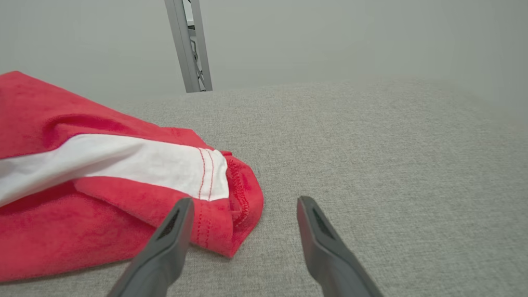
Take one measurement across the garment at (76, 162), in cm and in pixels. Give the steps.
Physical size ≈ 10.6 cm
Endpoints: (69, 92), (88, 266)
Size in the image = sqrt((88 - 69)^2 + (266 - 92)^2) = 175 px
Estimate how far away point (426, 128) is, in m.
0.24
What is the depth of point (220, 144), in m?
0.23
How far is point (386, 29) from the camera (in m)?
0.54
